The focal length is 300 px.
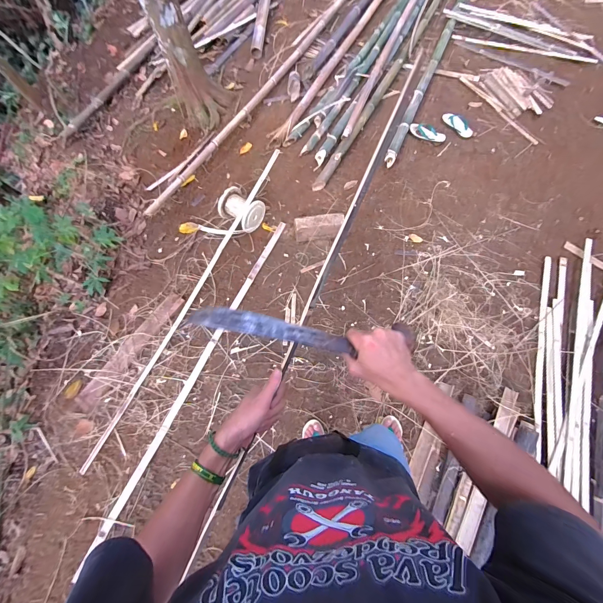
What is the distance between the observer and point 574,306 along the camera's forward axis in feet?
5.090

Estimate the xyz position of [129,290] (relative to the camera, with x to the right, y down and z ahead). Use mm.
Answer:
(-1029, -66, 1765)

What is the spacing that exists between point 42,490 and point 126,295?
101.3 centimetres

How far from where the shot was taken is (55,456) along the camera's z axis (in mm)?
1412

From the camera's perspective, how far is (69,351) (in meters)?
1.612

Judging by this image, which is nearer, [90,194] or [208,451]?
[208,451]

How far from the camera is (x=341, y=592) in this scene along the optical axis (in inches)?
8.74

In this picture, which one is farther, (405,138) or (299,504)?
(405,138)

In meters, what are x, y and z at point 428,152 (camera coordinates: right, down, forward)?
(0.833, -0.977, 1.934)

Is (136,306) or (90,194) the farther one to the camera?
(90,194)

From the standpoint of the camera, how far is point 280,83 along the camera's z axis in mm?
2153

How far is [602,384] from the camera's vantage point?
4.580 feet

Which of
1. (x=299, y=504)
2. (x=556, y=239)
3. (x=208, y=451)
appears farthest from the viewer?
(x=556, y=239)

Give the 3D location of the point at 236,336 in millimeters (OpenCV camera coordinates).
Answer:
(-342, 185, 1544)

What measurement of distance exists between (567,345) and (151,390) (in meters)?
2.101

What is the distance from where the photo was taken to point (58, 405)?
153.2cm

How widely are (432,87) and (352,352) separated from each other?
2487mm

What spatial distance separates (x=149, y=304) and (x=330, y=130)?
1.595 meters

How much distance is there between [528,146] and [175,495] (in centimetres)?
260.4

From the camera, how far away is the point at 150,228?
1.881 metres

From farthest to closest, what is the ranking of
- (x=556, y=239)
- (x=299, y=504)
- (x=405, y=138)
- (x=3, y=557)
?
1. (x=405, y=138)
2. (x=556, y=239)
3. (x=3, y=557)
4. (x=299, y=504)

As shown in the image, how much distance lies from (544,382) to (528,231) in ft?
2.824

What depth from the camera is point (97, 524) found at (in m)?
1.342
